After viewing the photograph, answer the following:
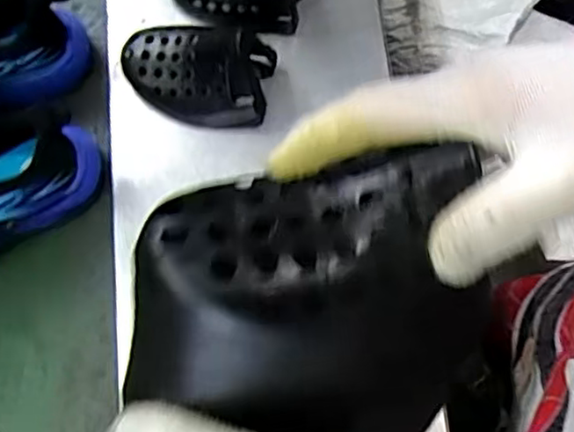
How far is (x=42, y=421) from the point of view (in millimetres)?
522

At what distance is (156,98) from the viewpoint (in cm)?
54.4

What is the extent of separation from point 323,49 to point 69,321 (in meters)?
0.307

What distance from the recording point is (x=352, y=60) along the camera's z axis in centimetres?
57.3

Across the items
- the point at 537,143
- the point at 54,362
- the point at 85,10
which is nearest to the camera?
the point at 537,143

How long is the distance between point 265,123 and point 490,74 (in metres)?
0.331

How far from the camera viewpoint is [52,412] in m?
0.521

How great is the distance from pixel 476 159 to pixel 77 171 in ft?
1.194

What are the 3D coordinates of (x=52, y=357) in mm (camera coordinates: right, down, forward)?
(-182, 110, 532)

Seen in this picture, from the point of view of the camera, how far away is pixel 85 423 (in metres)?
0.513

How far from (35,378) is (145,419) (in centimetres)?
31.1

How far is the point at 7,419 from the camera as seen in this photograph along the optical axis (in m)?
0.526

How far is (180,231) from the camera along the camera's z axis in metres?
0.235

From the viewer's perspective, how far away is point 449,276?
0.757 feet

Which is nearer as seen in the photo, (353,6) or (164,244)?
(164,244)

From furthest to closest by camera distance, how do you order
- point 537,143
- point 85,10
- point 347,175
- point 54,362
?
point 85,10 > point 54,362 > point 347,175 > point 537,143

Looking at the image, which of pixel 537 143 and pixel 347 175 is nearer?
pixel 537 143

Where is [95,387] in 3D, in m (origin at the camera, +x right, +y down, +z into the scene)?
(-0.146, 0.131, 0.522)

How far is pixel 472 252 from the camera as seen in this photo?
0.229m

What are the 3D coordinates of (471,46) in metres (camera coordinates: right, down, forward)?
(0.187, -0.172, 0.673)

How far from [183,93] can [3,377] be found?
0.262 m

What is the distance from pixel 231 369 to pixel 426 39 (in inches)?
21.31
